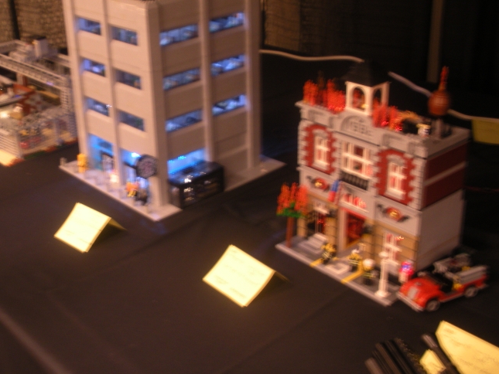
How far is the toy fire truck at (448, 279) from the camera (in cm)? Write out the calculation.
Endpoints: (399, 298), (487, 266)
True span: about 15.2 cm
Span in pixels = sqrt((487 - 399)^2 + (298 - 266)^2) = 94 px
Focal length: about 730 px
Depth = focal length * true span / span in pixels = 730 * 15.2 / 94 = 118.0 cm
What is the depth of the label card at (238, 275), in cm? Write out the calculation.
Endpoints: (218, 261), (261, 290)
True span: about 9.2 cm
Span in pixels = sqrt((261 - 218)^2 + (290 - 261)^2) = 52 px
Depth = focal length * true span / span in pixels = 730 * 9.2 / 52 = 129.2 cm
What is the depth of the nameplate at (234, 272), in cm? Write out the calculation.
Endpoints: (218, 261), (261, 290)
True span: about 9.2 cm
Span in pixels = sqrt((261 - 218)^2 + (290 - 261)^2) = 52 px
Depth = focal length * true span / span in pixels = 730 * 9.2 / 52 = 129.2 cm
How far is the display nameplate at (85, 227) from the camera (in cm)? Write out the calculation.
Endpoints: (76, 203), (124, 229)
True span: about 10.9 cm
Span in pixels = sqrt((124 - 76)^2 + (229 - 203)^2) = 55 px
Depth = focal length * true span / span in pixels = 730 * 10.9 / 55 = 144.7 cm
